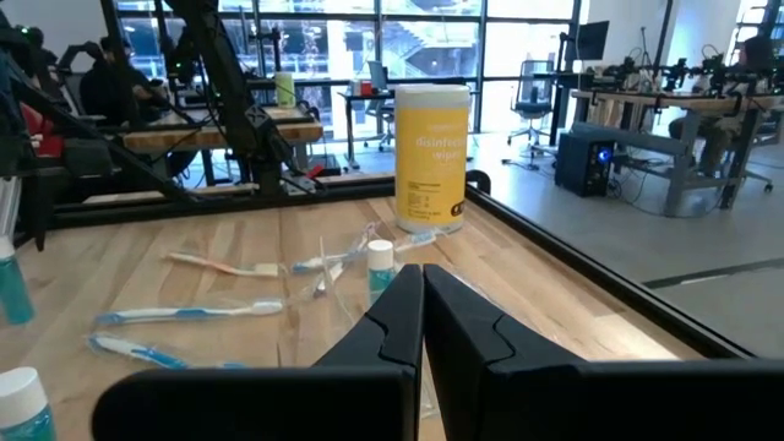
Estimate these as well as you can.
My fingers vs the small bottle near x=26, y=410: how far apart, left to right? Left by 20 cm.
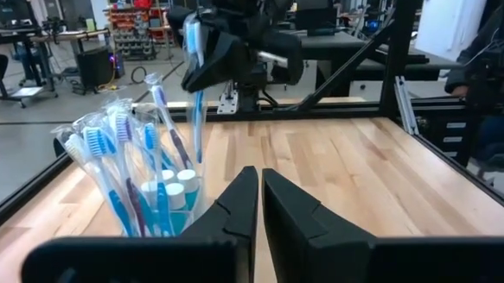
My fingers vs the toothbrush near x=150, y=133: how far apart, left to right? Left by 10 cm.
